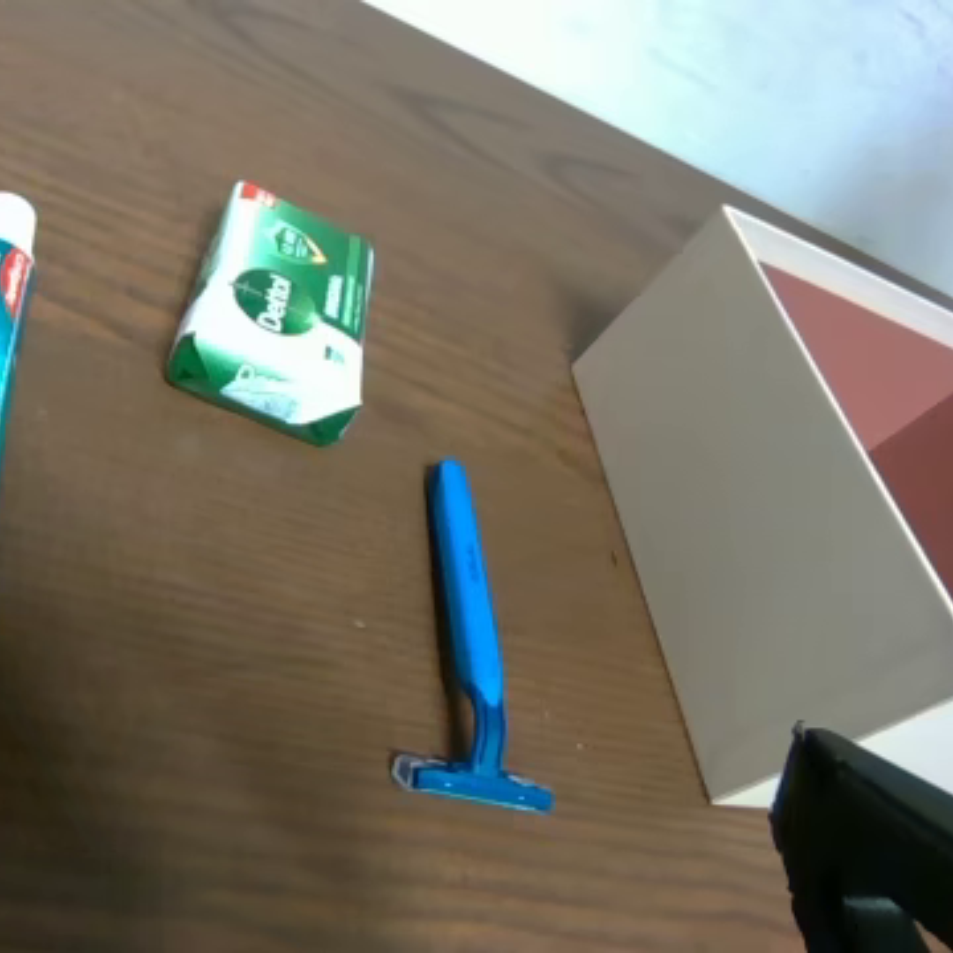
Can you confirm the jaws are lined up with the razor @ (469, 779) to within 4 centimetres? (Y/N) N.
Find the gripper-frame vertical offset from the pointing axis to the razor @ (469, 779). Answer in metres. down 0.092
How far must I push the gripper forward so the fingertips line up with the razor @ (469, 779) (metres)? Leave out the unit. 0.091
